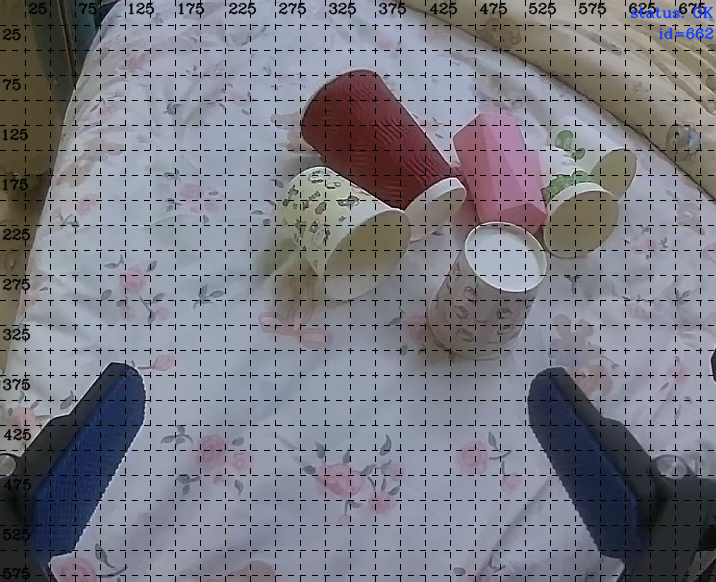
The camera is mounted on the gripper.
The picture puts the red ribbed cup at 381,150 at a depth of 32.2cm.
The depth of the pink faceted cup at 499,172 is 33.8cm.
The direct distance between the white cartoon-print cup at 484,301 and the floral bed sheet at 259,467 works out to 15.8cm.
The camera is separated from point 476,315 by 27.1cm.
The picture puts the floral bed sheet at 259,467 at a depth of 23.2cm.
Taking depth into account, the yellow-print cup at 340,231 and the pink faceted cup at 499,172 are 15.5cm apart.
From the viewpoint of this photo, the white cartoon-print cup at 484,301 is 26.1cm away.
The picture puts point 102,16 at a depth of 46.1cm.
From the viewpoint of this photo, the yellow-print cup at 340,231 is 26.1cm away.
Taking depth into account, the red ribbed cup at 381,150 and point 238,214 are 11.9cm apart.
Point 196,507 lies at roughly 20.8cm from the camera.
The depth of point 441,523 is 22.5cm.
